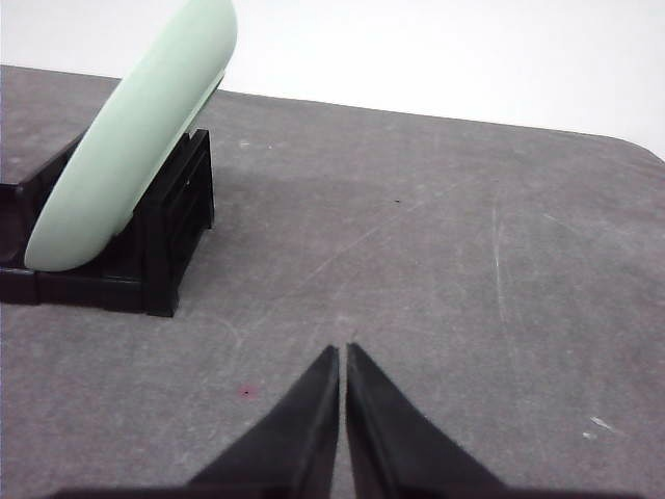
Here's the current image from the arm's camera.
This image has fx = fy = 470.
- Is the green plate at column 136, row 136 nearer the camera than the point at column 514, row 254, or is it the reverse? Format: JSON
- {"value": "green plate at column 136, row 136"}
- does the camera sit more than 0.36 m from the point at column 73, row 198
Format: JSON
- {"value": false}
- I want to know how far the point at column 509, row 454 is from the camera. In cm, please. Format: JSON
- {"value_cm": 23.6}
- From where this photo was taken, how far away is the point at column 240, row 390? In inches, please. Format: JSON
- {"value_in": 9.9}
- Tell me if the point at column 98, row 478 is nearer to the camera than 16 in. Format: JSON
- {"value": true}
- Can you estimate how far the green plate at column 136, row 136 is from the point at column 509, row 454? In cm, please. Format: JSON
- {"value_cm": 23.3}
